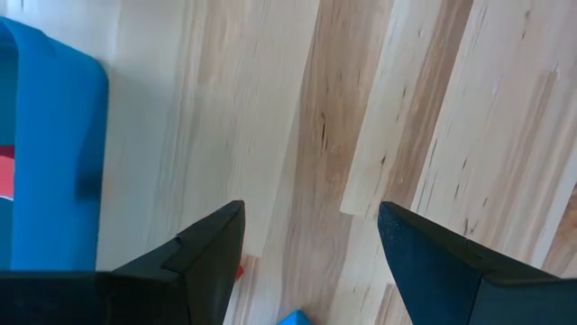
Operator: How far apart sideways are the gripper tips and the blue bin at (52, 79), and in what direction?
Robot: Left by 14.1 centimeters
Operator: How much should the hand move up or down, in its own frame, to line up with the blue bin at (52, 79)?
Robot: Up by 4.5 centimeters
Operator: How much approach distance remains between the fingertips and the blue bin at (52, 79)?
Robot: 6.9 centimeters
